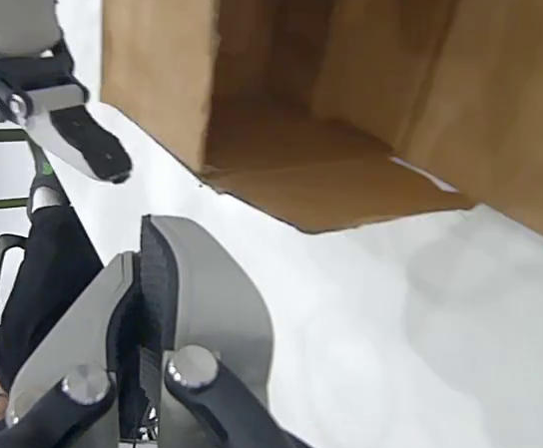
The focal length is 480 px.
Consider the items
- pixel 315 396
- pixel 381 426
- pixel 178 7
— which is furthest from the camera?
pixel 315 396

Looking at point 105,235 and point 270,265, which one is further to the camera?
point 105,235

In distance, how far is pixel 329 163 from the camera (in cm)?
16.6

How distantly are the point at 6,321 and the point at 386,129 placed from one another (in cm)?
61.1

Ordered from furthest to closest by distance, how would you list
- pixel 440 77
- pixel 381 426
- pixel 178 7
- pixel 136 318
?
pixel 381 426, pixel 440 77, pixel 178 7, pixel 136 318

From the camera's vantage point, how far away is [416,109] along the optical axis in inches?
6.71

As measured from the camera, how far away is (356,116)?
0.19 meters

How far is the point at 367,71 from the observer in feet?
0.60

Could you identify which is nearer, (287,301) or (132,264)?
(132,264)

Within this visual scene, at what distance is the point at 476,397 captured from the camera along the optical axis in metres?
0.17

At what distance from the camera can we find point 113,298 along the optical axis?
0.10 metres

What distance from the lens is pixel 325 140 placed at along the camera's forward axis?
0.18m

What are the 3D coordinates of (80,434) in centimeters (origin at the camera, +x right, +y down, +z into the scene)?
(-3.0, 3.4, 7.0)

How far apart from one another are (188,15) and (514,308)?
127 millimetres

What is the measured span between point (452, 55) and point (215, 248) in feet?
0.34

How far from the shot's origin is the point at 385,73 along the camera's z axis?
7.00 inches

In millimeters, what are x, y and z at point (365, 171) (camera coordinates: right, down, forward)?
(30, -18, 164)

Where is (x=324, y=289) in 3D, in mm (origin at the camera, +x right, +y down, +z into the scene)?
(23, 29, 220)

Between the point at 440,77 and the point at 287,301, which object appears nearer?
the point at 440,77

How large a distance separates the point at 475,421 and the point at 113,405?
0.14 m

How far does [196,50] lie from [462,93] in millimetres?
83

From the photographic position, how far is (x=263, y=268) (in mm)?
255

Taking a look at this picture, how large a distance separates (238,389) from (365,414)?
0.15 meters
